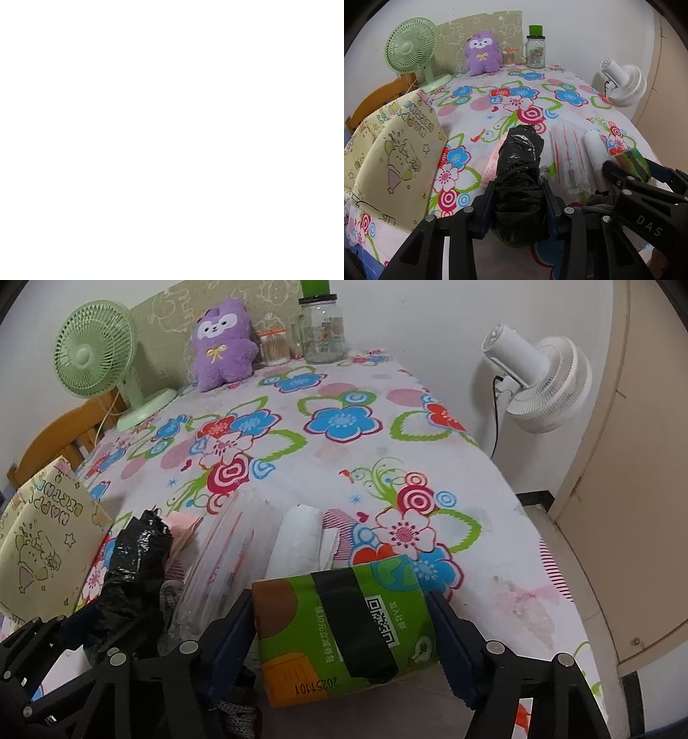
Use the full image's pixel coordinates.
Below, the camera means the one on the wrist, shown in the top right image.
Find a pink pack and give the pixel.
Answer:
(492, 164)

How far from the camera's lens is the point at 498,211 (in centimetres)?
9.0

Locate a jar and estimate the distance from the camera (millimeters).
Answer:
(535, 51), 392 millimeters

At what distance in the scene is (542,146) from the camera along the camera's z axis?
0.134 metres

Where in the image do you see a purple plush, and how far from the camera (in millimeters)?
(482, 54), 382 millimeters

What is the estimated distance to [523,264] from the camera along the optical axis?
87mm

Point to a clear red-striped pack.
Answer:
[568, 150]

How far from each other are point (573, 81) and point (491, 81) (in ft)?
0.835

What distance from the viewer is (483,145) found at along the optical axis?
0.603 ft

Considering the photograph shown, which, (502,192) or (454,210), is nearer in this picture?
(502,192)

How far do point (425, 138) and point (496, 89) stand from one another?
0.237 metres

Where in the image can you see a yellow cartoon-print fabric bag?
[393, 150]

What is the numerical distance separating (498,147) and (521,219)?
0.361 ft

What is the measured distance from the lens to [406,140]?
0.322 ft

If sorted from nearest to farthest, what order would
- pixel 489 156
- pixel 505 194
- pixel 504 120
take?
pixel 505 194, pixel 489 156, pixel 504 120

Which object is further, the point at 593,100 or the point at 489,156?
the point at 593,100

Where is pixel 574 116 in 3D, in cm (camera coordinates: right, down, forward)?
(10.4, -6.3, 22.2)

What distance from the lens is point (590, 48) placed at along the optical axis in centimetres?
48.0

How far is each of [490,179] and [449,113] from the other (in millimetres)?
192

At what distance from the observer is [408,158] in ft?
0.327

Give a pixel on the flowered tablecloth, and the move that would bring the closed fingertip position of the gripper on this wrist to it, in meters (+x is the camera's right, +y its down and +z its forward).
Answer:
[516,101], offset (-0.002, -0.136, 0.130)

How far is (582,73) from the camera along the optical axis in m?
0.605

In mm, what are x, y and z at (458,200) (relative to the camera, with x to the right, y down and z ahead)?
(-67, 56, 131)
